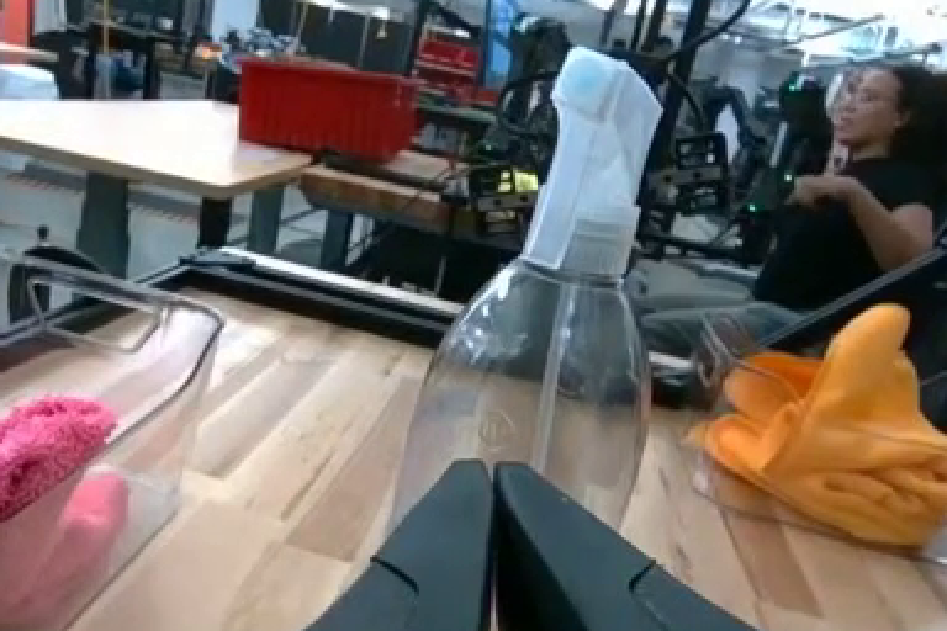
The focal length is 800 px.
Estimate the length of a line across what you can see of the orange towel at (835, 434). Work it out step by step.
Actual size: about 16.4 cm
Endpoints: (792, 355), (896, 543)
Size in the image = sqrt((896 - 792)^2 + (543 - 355)^2) = 215 px
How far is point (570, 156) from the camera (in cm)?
23.7
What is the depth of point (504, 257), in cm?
188.9
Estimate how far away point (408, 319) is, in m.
0.786
